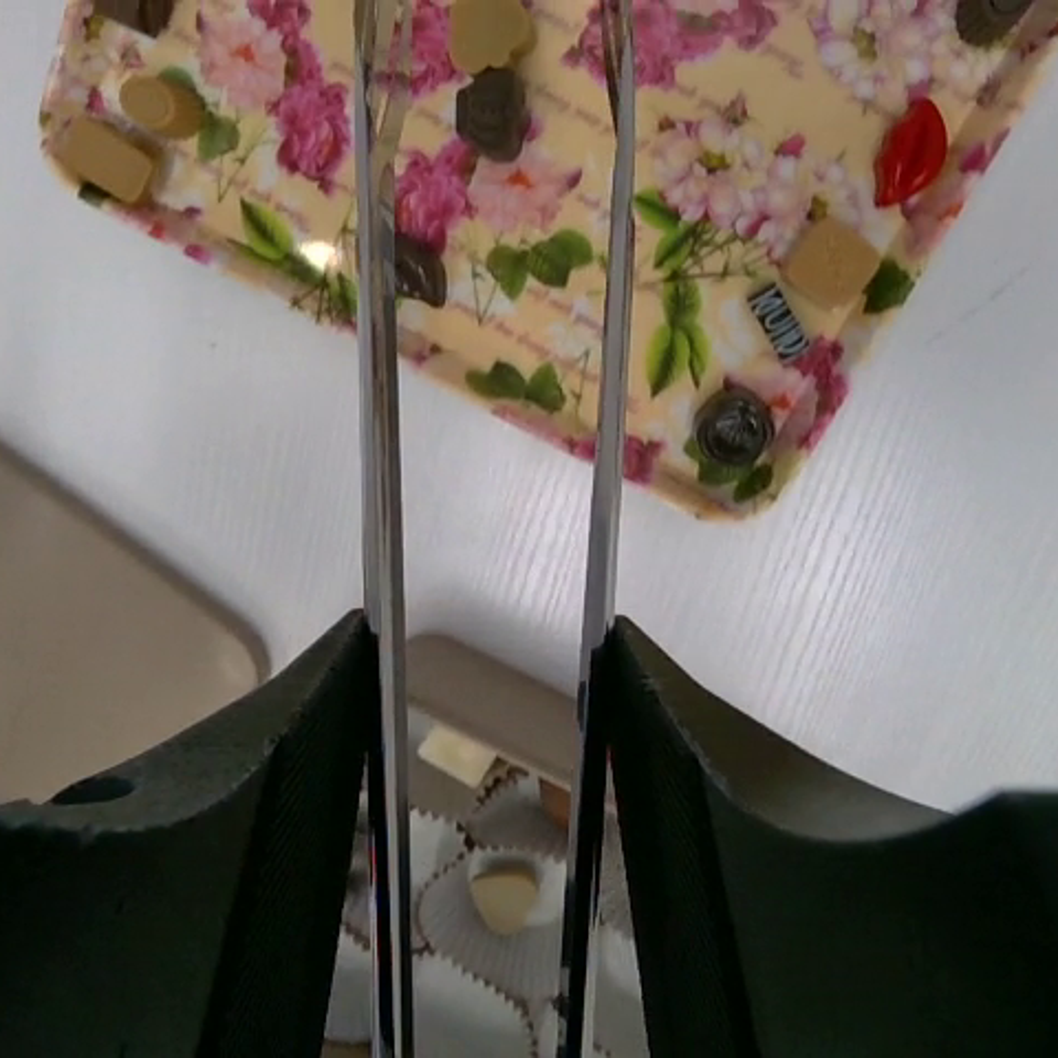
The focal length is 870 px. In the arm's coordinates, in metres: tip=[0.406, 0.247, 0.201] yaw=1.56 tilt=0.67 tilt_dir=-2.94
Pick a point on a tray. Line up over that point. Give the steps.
Tray: pixel (666, 331)
Spot straight below the gripper: (577, 473)
Error right in the picture ≈ 0.030 m
Error up in the picture ≈ 0.051 m
Picture right, in the arm's axes = (cos(yaw), sin(yaw)) = (cos(1.56), sin(1.56)) = (0.011, 1.000)
Picture up, in the arm's axes = (-sin(yaw), cos(yaw)) = (-1.000, 0.011)
Move = error right × picture right + error up × picture up = 0.030 × (0.011, 1.000) + 0.051 × (-1.000, 0.011) = (-0.051, 0.031) m
Target = tip + move = (0.406, 0.247) + (-0.051, 0.031) = (0.355, 0.278) m
Length of the move = √((-0.051)² + 0.031²) = 0.060 m
Already lined up (within 0.02 m)? 0.060 ≥ 0.02, so no
